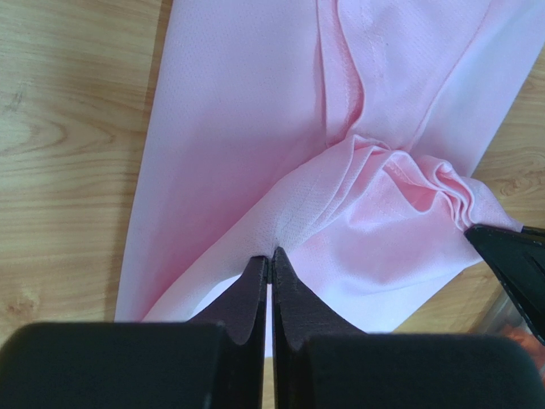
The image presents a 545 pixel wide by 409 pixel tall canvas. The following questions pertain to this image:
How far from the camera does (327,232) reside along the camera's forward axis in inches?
8.55

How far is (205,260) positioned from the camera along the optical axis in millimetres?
173

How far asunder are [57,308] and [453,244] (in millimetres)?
243

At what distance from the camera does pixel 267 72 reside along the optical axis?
0.175 meters

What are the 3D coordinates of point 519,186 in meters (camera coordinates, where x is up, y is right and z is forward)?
(0.017, 0.225, 0.333)

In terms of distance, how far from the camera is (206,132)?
0.177 metres

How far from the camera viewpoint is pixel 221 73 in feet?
0.547

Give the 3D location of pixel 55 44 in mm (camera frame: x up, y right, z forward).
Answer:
(60, -80, 136)

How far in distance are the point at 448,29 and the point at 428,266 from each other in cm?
14.5

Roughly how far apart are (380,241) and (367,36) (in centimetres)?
12.1

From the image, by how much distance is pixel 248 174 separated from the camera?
19.6cm

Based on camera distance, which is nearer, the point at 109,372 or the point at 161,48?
the point at 109,372

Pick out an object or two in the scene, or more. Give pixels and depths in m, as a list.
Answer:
- pink t-shirt (244,128): 0.184 m

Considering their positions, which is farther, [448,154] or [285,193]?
[448,154]

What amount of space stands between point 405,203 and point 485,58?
10.2cm

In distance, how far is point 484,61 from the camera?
0.746 ft

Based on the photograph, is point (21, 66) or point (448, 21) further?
point (448, 21)

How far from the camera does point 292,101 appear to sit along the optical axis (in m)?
0.187
